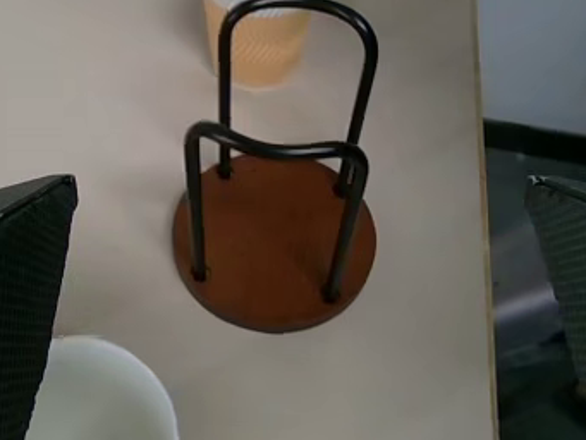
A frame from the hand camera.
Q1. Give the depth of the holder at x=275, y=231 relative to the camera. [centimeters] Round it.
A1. 35 cm

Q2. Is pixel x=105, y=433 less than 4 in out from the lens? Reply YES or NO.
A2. NO

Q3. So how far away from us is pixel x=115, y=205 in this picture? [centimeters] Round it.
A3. 36 cm

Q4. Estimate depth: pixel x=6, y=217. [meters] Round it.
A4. 0.08 m

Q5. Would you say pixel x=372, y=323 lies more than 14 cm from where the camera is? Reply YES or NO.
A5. YES

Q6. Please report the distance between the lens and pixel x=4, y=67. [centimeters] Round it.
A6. 41 cm

